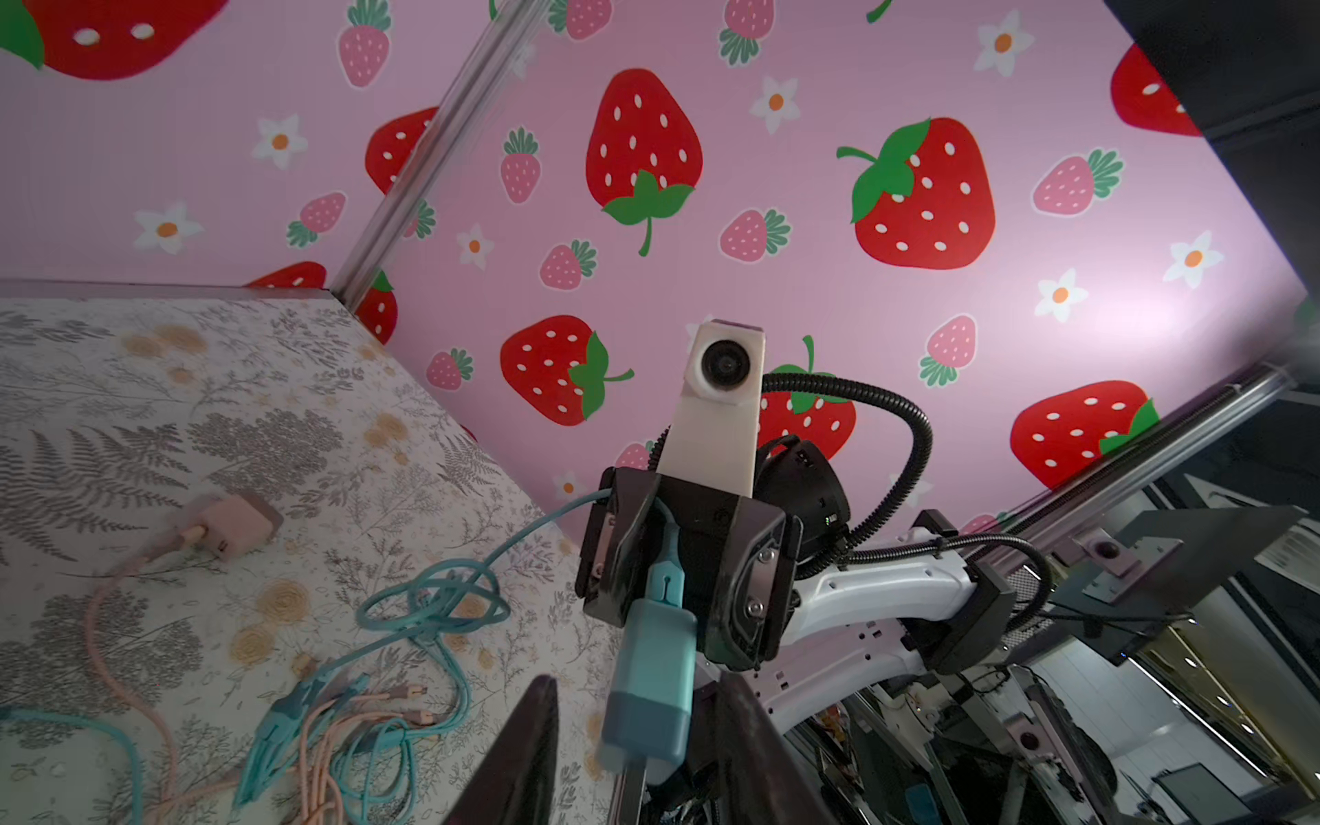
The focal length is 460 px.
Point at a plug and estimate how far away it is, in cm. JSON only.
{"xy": [240, 522], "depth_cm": 37.8}
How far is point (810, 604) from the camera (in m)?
0.326
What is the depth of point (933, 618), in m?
0.389
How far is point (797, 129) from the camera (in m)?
0.598
